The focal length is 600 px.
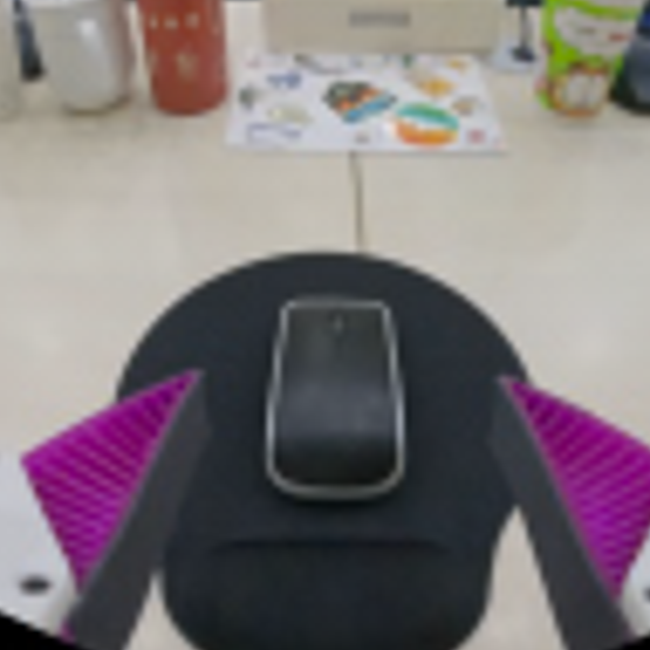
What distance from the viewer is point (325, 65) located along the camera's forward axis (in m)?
0.485

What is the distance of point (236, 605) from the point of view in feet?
0.756

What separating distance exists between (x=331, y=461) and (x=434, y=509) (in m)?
0.052

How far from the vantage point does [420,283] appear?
340 mm

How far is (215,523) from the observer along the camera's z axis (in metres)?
0.259

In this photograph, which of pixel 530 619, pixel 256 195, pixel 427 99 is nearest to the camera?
pixel 530 619

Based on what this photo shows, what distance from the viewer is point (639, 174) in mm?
404

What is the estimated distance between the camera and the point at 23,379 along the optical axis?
303 mm

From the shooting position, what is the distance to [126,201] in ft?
1.260

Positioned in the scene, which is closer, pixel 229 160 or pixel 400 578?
pixel 400 578

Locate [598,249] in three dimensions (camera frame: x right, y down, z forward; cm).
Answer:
(17.8, -4.2, 36.1)

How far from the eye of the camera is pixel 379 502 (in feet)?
0.875

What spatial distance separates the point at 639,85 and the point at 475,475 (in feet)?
1.235

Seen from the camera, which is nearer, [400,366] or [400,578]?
[400,578]

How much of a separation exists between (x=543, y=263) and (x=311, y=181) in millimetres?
164

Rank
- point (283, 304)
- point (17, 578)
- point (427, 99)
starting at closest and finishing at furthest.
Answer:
point (17, 578) → point (283, 304) → point (427, 99)

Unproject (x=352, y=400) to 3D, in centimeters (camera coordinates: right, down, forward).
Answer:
(1.2, 3.6, 28.1)

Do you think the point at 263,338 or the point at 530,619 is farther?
the point at 263,338

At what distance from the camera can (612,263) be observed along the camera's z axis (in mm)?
354

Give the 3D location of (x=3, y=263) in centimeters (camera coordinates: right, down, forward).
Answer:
(-20.8, -2.8, 34.9)

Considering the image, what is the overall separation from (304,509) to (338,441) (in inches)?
1.42

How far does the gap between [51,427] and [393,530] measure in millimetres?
174

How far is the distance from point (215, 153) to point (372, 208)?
0.125 meters
